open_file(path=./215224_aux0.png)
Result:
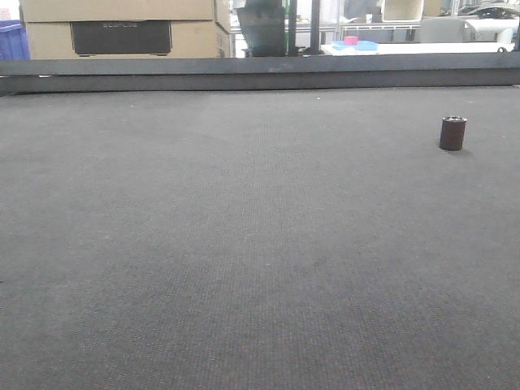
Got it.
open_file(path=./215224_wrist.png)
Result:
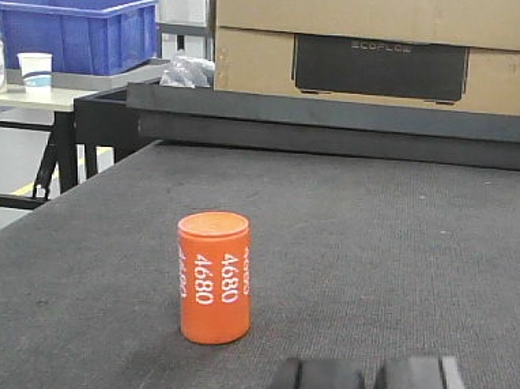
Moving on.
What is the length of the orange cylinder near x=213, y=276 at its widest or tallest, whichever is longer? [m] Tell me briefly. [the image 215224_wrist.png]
Looks like 0.085m.
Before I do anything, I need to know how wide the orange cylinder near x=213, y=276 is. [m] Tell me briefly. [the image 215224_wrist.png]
0.043m or so.
